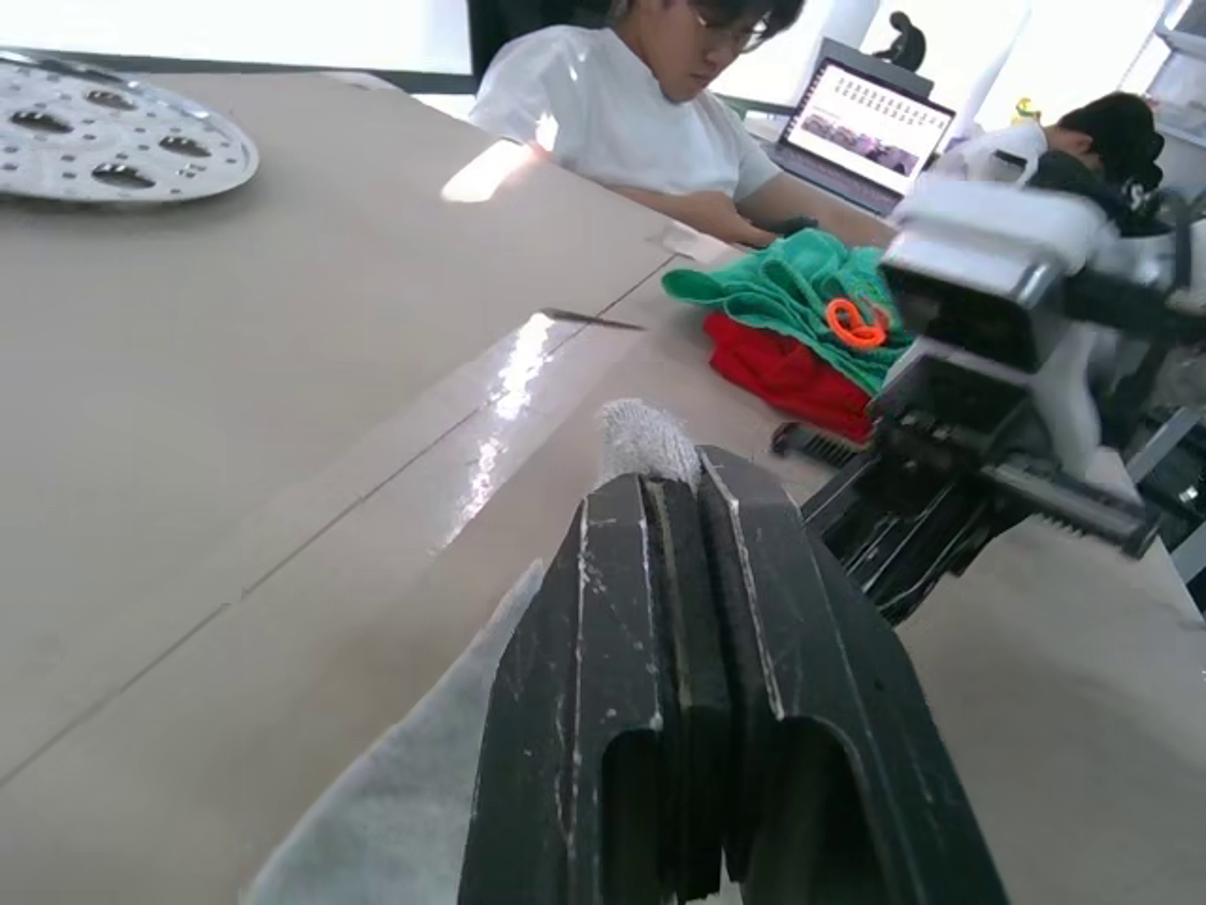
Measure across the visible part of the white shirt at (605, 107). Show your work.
Real size ≈ 42.9 cm
Opposite edges: (497, 55), (764, 183)
Size in pixels = √((764 - 497)² + (183 - 55)²) = 296 px
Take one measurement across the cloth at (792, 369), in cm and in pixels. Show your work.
Real size ≈ 3.9 cm
Opposite edges: (775, 404), (804, 345)
Size in pixels = √((804 - 775)² + (404 - 345)²) = 66 px
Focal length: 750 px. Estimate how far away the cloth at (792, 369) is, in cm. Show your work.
Depth = focal length · real size / size in pixels = 750 · 3.9 / 66 = 44.3 cm
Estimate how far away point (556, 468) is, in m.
0.33
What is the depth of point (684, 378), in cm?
44.5
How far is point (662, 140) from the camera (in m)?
0.98
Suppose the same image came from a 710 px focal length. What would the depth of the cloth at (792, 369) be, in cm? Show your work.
Depth = focal length · real size / size in pixels = 710 · 3.9 / 66 = 42.0 cm
